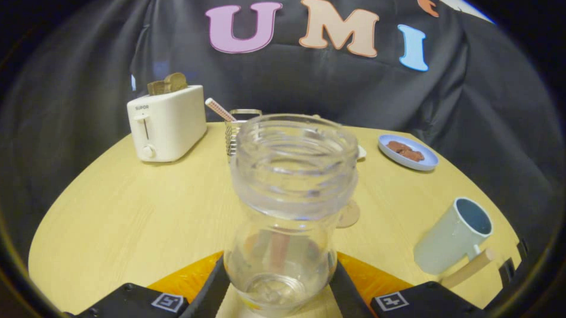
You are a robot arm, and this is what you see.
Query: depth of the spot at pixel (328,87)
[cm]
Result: about 73.8 cm
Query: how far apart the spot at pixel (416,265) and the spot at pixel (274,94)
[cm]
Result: about 75.4 cm
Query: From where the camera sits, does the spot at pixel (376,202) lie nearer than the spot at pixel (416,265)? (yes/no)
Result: no
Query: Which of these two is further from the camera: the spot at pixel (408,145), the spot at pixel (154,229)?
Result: the spot at pixel (408,145)
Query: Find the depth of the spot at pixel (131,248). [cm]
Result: about 17.4 cm
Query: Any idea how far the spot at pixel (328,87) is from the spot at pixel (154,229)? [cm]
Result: about 78.1 cm
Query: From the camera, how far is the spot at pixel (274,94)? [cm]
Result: about 74.2 cm
